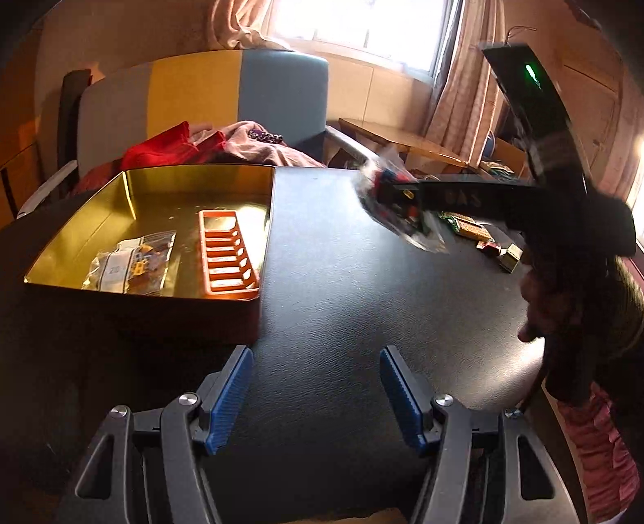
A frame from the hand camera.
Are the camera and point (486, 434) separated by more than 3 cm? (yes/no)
yes
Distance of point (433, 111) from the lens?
132.6 cm
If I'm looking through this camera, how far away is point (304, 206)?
39.0 cm
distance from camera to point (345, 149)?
85.0 cm
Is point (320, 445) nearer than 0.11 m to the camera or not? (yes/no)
no
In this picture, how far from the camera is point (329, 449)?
13.8 cm
